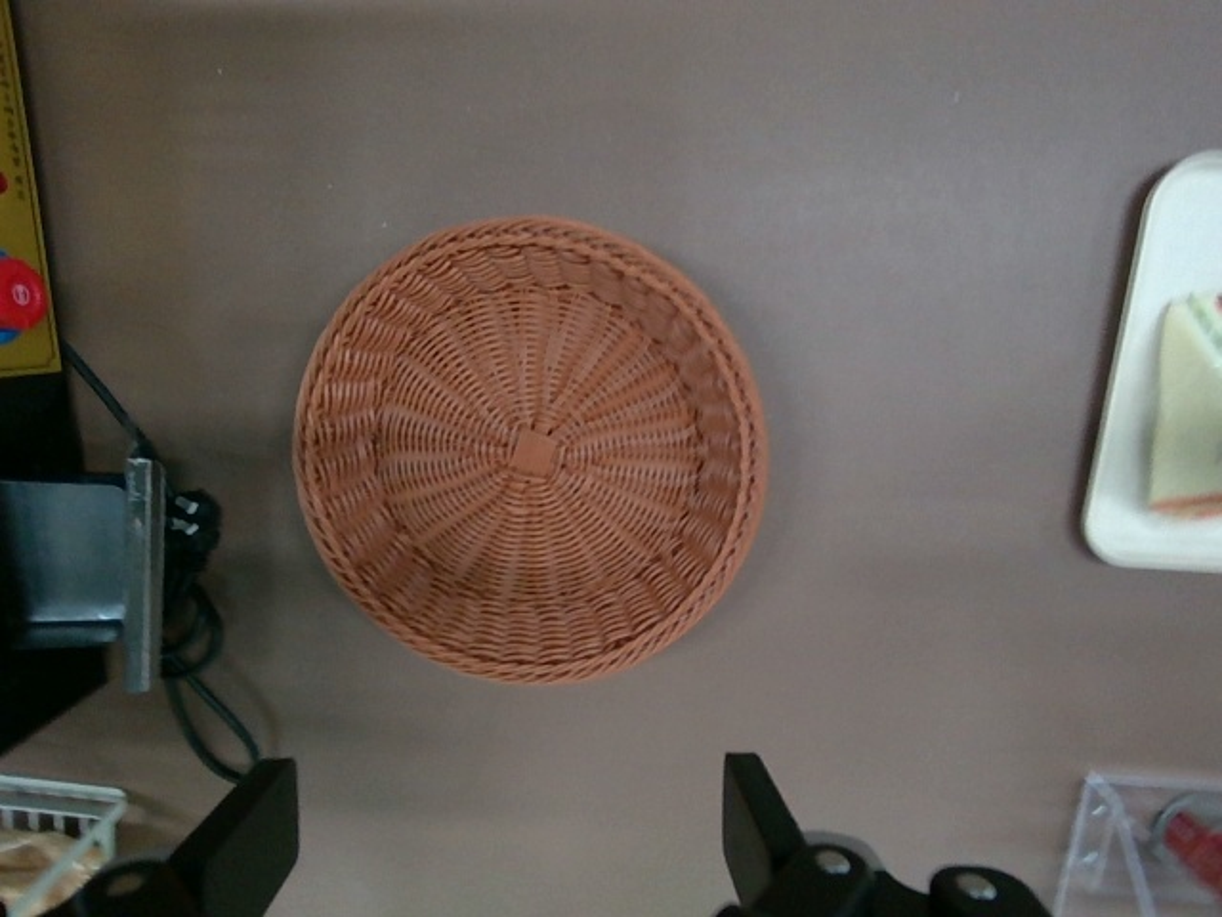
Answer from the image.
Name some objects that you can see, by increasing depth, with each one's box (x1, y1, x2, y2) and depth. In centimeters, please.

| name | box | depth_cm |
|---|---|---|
| white rectangular tray | [1083, 151, 1222, 571] | 46.8 |
| brown wicker basket | [294, 218, 768, 682] | 49.2 |
| white plastic basket | [0, 776, 126, 917] | 55.6 |
| clear plastic container | [1054, 774, 1222, 917] | 56.5 |

